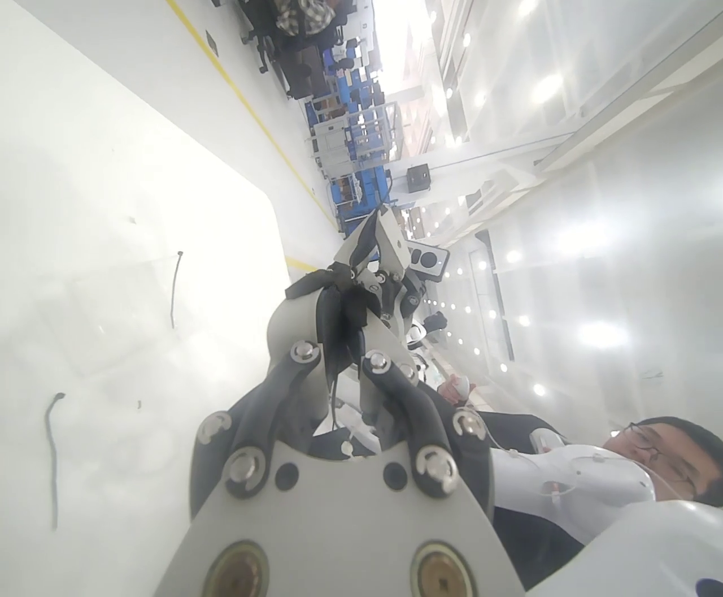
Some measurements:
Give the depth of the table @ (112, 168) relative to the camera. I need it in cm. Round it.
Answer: about 29 cm
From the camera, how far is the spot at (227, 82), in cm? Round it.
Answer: about 208 cm
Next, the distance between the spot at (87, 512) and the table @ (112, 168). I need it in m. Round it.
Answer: about 0.34 m
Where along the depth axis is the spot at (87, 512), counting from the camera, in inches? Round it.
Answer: about 8 in
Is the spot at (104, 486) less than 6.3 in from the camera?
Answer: no
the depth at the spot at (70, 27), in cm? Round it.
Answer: about 93 cm
